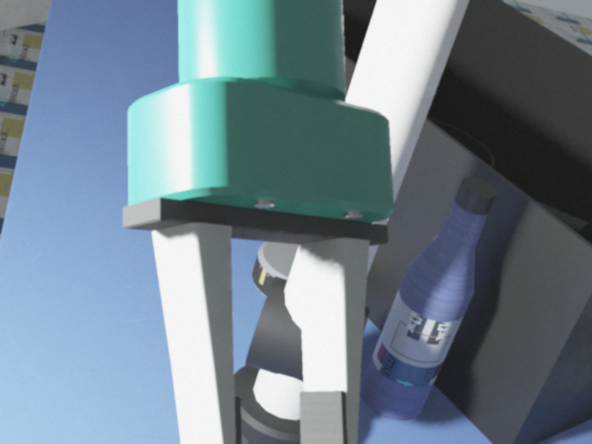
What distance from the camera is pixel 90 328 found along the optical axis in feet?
2.830

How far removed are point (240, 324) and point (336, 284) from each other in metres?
0.643

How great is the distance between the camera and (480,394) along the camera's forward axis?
874 mm

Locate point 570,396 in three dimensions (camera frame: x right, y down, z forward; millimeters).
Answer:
(249, 159, 870)

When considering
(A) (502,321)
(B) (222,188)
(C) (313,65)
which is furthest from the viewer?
(A) (502,321)

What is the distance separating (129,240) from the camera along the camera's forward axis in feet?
3.249

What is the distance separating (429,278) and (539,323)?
0.105 meters

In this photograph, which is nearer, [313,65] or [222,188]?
[222,188]

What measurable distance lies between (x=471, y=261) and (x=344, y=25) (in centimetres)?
58.2

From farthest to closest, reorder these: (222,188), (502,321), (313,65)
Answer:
(502,321)
(313,65)
(222,188)

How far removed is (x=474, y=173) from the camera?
846 mm

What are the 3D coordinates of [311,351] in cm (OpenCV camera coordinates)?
(0.5, 3.9, 29.2)

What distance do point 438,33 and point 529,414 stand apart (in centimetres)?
38.1

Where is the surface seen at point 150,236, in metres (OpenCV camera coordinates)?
(-0.150, 0.015, 1.005)

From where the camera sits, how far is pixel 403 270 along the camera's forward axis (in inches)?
36.73

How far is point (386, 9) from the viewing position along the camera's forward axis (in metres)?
0.616

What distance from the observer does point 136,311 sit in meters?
0.899

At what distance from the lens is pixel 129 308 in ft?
2.950

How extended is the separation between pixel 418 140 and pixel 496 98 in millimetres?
462

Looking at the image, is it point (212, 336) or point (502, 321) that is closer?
point (212, 336)

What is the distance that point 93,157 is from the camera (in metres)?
1.108
